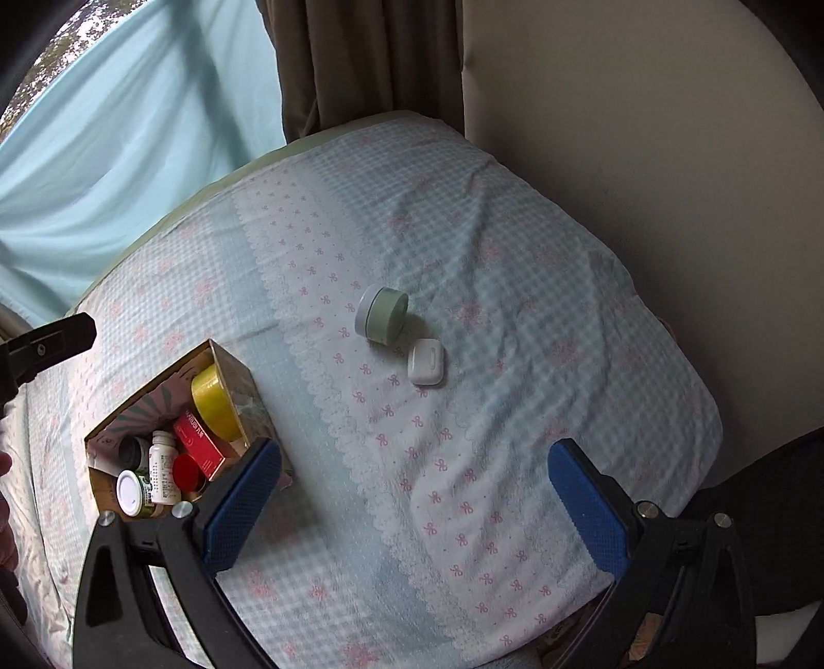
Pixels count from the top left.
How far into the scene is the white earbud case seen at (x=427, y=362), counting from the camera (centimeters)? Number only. 38.6
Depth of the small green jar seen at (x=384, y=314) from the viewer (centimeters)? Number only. 36.0
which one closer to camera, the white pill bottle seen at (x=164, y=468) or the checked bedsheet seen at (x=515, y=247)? white pill bottle
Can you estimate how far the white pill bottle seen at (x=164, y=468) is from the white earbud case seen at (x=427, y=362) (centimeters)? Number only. 39.5
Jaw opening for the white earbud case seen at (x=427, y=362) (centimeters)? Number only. 4.5
